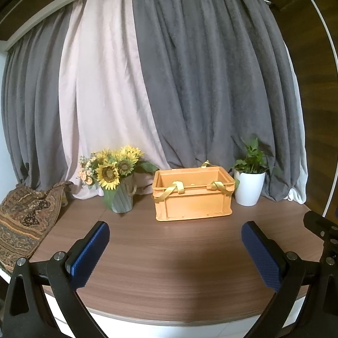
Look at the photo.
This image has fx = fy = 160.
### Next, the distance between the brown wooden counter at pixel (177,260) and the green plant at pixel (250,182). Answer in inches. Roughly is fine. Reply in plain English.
Around 16 inches, point to point.

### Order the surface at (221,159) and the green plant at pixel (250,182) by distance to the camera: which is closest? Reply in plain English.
Going with the green plant at pixel (250,182).

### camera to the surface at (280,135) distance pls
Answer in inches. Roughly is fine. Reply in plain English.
I'd estimate 21 inches.

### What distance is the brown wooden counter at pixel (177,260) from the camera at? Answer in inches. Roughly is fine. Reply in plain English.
It's roughly 16 inches from the lens.

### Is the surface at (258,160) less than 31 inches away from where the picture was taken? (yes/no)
yes

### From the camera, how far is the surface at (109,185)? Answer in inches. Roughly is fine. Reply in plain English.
Depth: 21 inches.

